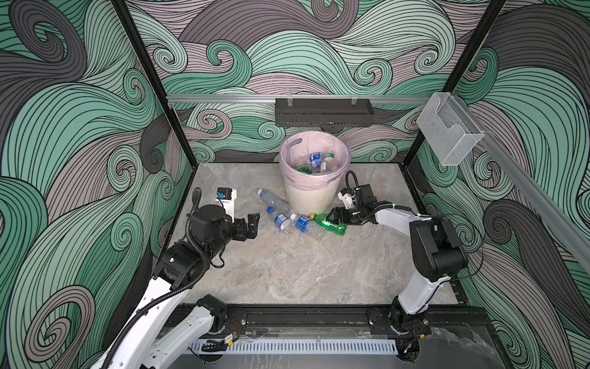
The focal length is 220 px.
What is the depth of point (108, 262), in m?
0.695
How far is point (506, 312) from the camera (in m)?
0.702
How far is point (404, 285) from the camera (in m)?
0.827
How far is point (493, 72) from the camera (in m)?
0.747
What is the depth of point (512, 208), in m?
0.684
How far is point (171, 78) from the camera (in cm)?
91.7
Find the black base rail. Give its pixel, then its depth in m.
(236, 319), 0.760 m
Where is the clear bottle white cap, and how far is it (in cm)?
(272, 200), 102.5 cm
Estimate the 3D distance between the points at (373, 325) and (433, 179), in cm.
70.4
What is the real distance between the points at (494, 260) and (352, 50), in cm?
88.4
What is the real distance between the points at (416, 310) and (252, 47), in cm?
100.5
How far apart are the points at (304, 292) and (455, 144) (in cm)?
74.4
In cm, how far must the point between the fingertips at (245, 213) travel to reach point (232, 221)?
10.5
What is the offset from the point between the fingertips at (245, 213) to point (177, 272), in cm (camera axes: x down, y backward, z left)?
7.6, 26.2, 7.8
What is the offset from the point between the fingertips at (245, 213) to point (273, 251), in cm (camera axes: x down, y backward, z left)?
18.5, -21.9, -6.9
